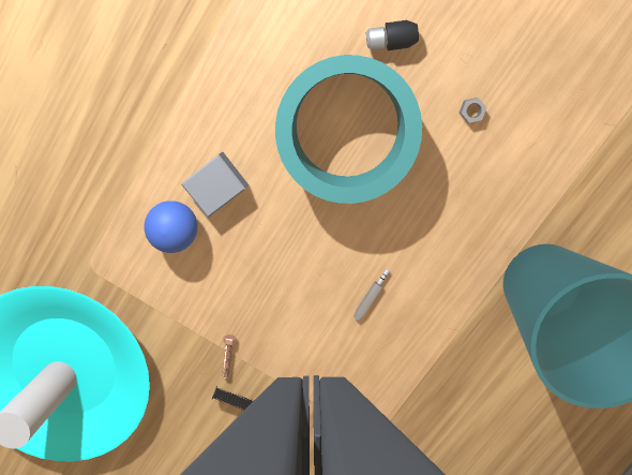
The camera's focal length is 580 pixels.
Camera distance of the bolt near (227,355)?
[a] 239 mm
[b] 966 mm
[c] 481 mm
[c] 481 mm
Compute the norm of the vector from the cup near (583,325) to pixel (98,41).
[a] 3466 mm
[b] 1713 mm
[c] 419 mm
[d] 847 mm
[c] 419 mm
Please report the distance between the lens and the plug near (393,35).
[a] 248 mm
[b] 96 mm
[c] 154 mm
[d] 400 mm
[d] 400 mm
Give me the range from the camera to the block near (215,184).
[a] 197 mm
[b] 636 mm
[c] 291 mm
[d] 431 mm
[d] 431 mm
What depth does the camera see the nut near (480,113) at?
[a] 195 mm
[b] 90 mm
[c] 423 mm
[c] 423 mm
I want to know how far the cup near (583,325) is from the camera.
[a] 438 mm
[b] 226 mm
[a] 438 mm
